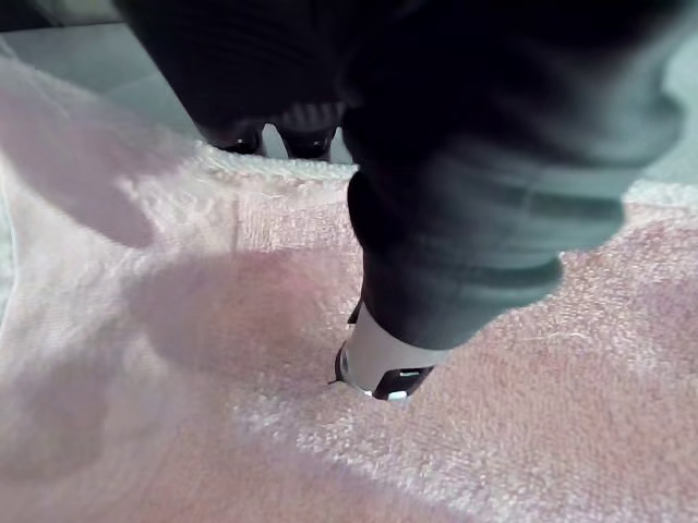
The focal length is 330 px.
Depth reading at the spot at pixel (121, 323) (metres)? Reply in plain English.
Answer:
It's roughly 0.180 metres from the lens.
What's the distance from my viewpoint to the spot at pixel (509, 388) (metres)? Reply in plain English.
Answer:
Looks like 0.150 metres.
Quick check: how far is the spot at pixel (5, 348) from the spot at pixel (49, 154) (metres)? Reply in plain English.
Answer:
roughly 0.102 metres
Find the distance between the spot at pixel (49, 154) and the camera. In metres, please. Reply in plain English.
Answer:
Looks like 0.175 metres.
